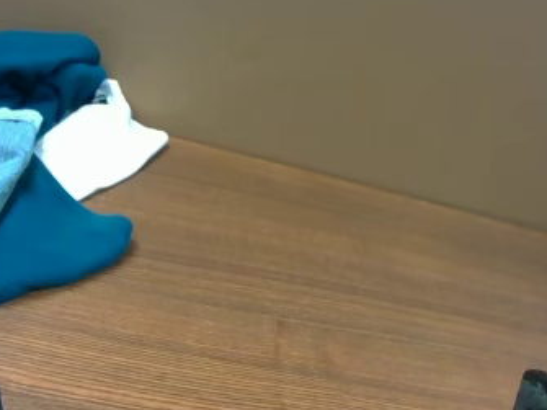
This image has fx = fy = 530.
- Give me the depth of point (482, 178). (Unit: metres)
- It's 0.668 metres away.
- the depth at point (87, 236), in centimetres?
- About 38.9 centimetres.
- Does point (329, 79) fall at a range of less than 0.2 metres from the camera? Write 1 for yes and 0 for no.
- 0
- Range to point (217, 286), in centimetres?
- Around 40.3 centimetres.
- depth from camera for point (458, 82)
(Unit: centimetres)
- I'd say 59.7 centimetres.
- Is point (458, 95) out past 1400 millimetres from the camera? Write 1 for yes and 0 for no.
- 0
